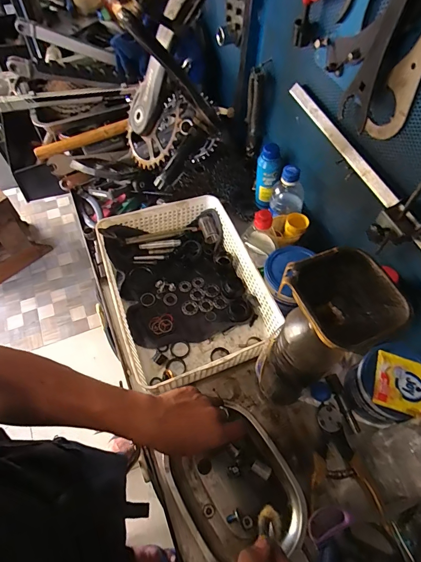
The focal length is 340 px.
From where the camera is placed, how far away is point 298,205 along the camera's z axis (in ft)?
2.145

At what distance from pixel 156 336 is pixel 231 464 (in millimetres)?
233

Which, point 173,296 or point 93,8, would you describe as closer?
point 173,296

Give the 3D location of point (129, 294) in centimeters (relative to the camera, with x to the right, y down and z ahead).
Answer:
(-15.0, 2.5, 63.5)

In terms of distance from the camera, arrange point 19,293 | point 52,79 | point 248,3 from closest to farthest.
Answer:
point 248,3 < point 52,79 < point 19,293

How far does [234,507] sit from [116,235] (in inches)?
19.08

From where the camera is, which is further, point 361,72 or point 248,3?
point 248,3

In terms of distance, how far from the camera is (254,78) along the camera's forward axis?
0.645m

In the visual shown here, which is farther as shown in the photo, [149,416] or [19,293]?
[19,293]

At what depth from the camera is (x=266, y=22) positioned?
60.6 cm

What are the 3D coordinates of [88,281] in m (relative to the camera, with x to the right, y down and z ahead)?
(-0.582, 0.004, 1.635)

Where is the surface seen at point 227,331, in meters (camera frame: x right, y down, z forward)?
(0.031, 0.091, 0.615)

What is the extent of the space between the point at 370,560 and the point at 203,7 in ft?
3.395

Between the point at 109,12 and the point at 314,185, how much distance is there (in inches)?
43.09

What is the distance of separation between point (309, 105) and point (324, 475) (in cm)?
56.1

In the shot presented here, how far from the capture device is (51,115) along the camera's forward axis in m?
0.812

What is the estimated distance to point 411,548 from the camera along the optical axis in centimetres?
46.1

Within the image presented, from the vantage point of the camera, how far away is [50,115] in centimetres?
81.5

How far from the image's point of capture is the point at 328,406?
550 mm

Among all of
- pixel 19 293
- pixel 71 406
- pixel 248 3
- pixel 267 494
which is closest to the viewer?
pixel 71 406

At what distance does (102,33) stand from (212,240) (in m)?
0.905

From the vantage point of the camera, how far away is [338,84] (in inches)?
18.64

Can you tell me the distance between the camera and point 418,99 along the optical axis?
0.393 m
